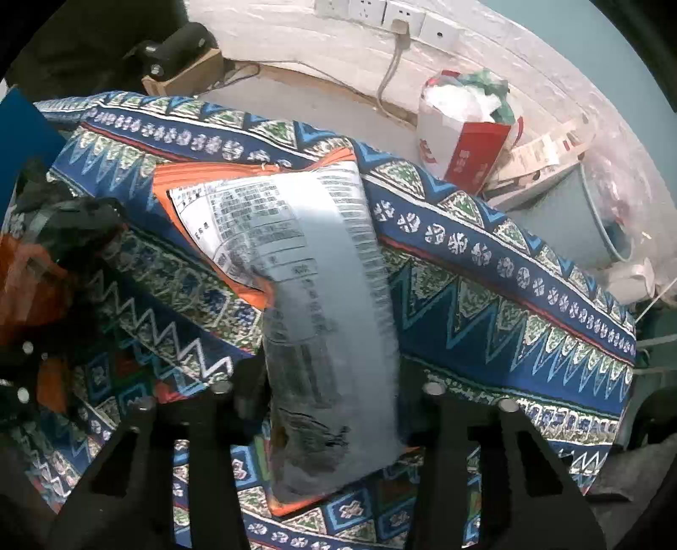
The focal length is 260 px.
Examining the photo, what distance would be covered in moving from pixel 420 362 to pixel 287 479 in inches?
3.30

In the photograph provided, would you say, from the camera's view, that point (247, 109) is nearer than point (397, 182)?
No

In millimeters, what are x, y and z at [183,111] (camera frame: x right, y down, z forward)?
(-96, -108, 129)

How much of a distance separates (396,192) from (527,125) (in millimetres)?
574

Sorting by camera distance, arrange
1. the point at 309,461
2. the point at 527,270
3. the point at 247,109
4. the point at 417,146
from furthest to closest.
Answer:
the point at 247,109
the point at 417,146
the point at 527,270
the point at 309,461

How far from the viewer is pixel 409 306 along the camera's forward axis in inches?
4.83

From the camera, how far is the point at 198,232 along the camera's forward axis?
0.254 feet

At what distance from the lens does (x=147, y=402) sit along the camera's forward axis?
0.203ft

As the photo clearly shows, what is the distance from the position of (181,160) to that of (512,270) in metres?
0.200

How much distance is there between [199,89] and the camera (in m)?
0.611

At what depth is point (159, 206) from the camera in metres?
0.131

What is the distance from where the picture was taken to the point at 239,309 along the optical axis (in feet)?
0.417

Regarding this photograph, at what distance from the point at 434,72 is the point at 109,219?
2.153 ft

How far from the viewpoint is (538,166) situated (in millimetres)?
384

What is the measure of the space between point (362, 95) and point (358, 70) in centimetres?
8.4

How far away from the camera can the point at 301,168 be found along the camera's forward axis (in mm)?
125

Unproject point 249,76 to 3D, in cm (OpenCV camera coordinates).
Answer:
(-25.5, -64.0, 64.1)

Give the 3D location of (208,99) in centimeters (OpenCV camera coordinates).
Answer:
(-37.0, -54.1, 61.7)

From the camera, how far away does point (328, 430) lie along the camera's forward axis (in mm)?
74

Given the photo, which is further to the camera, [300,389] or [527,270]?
[527,270]

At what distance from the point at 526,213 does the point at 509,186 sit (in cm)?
11.1

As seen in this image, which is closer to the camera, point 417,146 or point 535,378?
point 535,378

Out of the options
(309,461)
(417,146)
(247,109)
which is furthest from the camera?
(247,109)
